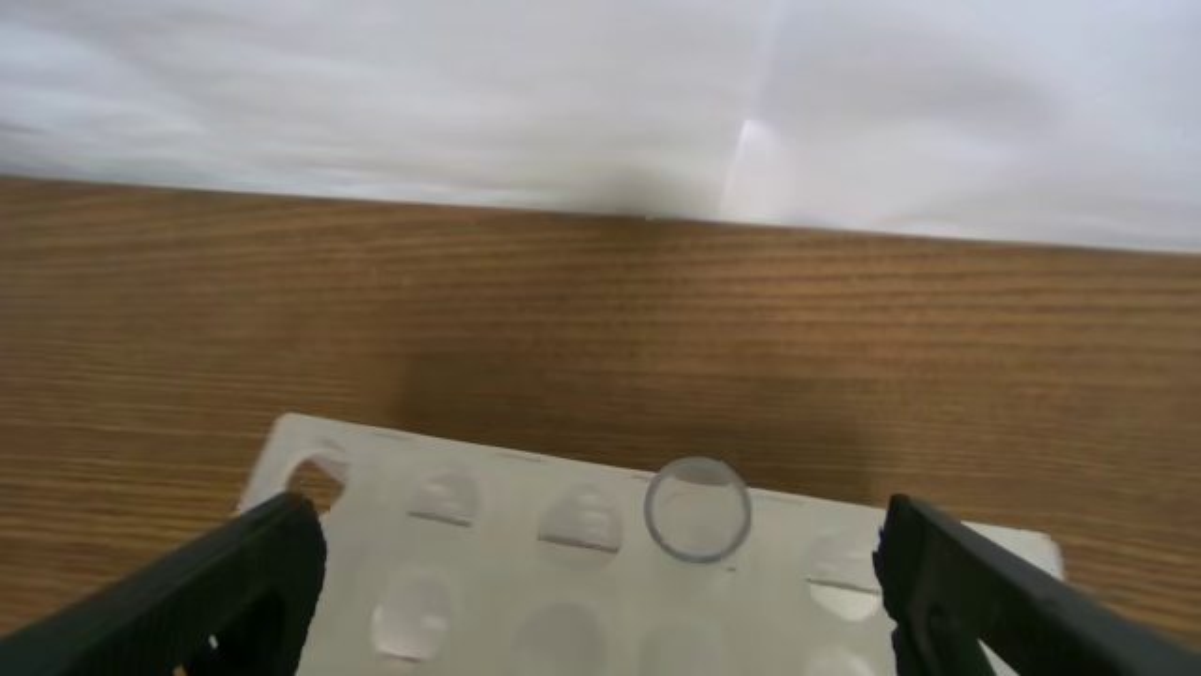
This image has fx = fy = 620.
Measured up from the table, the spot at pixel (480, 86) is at 0.071 metres.
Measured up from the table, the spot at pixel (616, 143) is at 0.047 metres.
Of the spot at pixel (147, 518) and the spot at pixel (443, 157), the spot at pixel (147, 518) is lower.
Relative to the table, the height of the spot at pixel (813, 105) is 0.072 metres.
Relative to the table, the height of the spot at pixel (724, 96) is 0.074 metres.
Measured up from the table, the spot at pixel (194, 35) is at 0.087 metres.
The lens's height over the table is 0.230 metres.
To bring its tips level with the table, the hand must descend 0.131 metres.
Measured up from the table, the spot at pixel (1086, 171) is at 0.048 metres.
